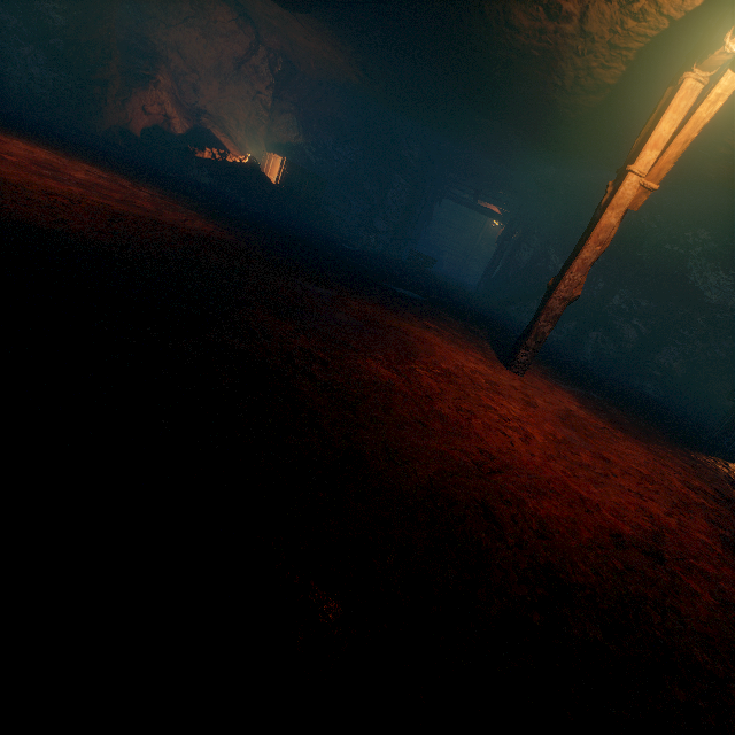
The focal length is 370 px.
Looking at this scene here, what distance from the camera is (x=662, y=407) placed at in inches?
320

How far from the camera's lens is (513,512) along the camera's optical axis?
2.01m

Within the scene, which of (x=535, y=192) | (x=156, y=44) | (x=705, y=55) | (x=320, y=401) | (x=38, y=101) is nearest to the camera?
(x=320, y=401)

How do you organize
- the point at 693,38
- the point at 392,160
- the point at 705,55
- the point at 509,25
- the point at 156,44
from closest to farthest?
1. the point at 705,55
2. the point at 693,38
3. the point at 509,25
4. the point at 156,44
5. the point at 392,160

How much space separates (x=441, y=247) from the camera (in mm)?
24922

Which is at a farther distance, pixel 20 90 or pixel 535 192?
pixel 535 192

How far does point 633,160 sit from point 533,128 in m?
5.53

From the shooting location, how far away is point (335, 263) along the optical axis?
8312 mm

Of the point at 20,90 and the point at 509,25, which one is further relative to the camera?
the point at 20,90

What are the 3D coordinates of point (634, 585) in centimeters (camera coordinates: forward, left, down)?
(185, -135, 110)

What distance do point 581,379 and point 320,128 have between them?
49.6 feet

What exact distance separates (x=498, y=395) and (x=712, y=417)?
10001 mm

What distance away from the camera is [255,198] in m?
12.4

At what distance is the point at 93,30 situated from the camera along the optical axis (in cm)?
957

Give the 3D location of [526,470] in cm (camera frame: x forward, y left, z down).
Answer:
(258, -112, 72)

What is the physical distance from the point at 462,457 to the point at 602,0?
6776mm

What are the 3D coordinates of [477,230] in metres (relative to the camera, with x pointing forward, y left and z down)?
(23.92, -7.14, -8.93)

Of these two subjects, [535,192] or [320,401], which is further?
[535,192]

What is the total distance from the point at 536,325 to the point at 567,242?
34.0 feet

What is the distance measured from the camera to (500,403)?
12.2ft

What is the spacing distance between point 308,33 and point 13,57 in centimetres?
819

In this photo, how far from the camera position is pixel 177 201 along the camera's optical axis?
6.96 m

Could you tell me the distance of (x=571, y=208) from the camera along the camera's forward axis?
12.7m
